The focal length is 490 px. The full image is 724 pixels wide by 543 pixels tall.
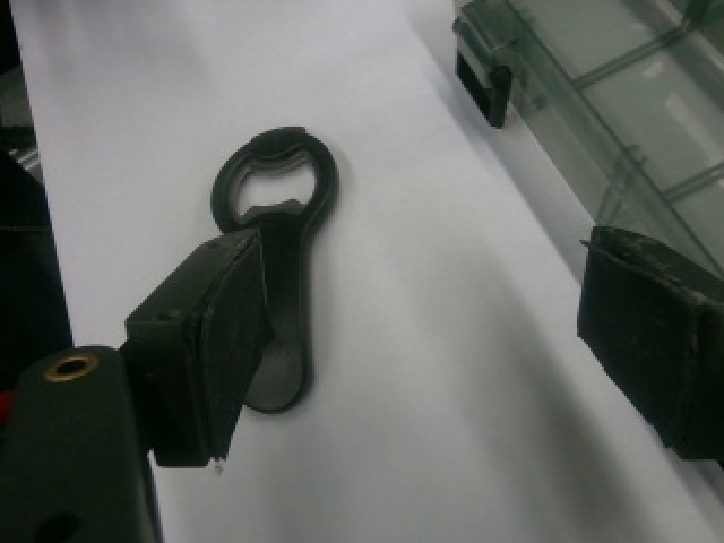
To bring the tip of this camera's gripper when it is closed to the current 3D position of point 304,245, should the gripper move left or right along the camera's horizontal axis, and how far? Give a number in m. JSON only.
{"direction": "left", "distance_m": 0.033}

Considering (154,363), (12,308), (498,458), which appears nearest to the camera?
(154,363)

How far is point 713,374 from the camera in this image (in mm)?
68

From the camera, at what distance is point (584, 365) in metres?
0.132

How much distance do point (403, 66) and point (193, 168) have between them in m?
0.089

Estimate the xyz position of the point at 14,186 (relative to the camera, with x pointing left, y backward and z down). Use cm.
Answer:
(26.5, -38.8, -6.5)

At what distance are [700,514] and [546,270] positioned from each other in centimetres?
7.1

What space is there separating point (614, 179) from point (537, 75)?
0.034 m

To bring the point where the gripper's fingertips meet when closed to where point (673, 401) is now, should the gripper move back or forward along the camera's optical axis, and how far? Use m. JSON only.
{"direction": "back", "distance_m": 0.039}

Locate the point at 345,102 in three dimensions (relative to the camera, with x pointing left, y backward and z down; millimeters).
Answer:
(6, -184, -63)

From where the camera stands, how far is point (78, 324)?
18.2 centimetres

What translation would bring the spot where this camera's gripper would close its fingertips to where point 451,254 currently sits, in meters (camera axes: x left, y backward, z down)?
(-0.013, -0.041, -0.012)

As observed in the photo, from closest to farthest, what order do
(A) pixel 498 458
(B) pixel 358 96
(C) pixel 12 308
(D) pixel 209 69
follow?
1. (A) pixel 498 458
2. (B) pixel 358 96
3. (D) pixel 209 69
4. (C) pixel 12 308

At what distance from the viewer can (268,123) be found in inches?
7.50

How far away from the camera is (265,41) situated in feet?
0.677

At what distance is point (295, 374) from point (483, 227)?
73 mm

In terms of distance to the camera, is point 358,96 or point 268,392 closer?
point 268,392

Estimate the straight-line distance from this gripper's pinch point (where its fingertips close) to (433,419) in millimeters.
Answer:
44

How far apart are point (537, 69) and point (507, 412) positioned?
92mm

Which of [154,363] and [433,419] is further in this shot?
[433,419]

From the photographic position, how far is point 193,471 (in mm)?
152

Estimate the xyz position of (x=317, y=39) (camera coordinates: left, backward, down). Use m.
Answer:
(0.018, -0.199, -0.093)

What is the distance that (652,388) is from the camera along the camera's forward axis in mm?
78

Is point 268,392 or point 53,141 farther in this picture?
point 53,141

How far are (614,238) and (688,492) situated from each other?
74 millimetres

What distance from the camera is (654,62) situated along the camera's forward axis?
0.511 ft

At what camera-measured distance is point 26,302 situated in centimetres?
25.4
